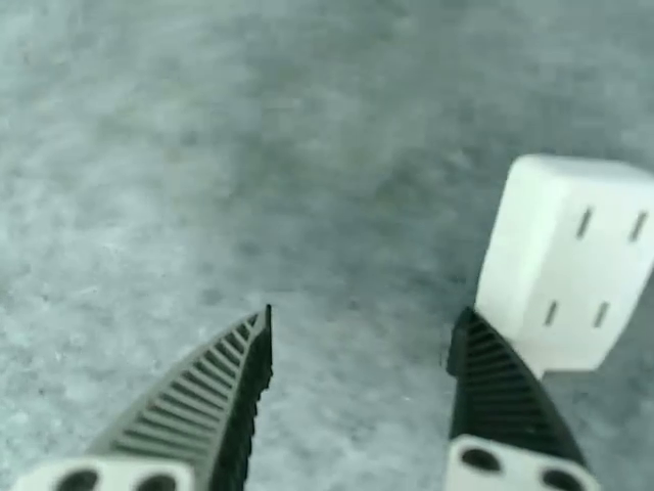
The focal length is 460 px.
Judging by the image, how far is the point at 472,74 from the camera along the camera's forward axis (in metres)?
0.104

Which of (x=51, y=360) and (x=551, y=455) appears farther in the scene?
(x=51, y=360)

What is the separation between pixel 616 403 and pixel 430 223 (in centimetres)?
6.9

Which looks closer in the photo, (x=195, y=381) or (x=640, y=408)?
(x=195, y=381)

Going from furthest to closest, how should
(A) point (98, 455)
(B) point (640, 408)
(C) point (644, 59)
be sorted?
(B) point (640, 408) > (C) point (644, 59) > (A) point (98, 455)

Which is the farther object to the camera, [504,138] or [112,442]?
[504,138]

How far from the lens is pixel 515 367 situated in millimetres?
95

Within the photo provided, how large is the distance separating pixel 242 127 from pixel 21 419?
0.367 feet

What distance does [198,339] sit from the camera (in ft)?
0.411

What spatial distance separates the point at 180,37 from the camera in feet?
0.344

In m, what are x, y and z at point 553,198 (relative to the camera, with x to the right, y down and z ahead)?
(0.047, -0.008, 0.093)

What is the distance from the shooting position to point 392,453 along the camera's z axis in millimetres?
127

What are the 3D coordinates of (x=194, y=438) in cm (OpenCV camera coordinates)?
(-2.1, 3.4, 8.0)

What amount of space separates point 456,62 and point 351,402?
3.49 inches

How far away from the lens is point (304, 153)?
4.33 inches

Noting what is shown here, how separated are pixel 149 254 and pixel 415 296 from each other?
0.069 m

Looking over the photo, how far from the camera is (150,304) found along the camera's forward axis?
4.89 inches

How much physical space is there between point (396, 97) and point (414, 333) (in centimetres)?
5.8

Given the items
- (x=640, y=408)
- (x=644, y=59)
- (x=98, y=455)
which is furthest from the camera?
(x=640, y=408)

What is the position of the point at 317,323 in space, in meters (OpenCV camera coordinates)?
(0.000, 0.021, 0.120)

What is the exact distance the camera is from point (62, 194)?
0.119m

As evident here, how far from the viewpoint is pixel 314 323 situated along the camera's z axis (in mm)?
120

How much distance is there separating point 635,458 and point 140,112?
0.158 m
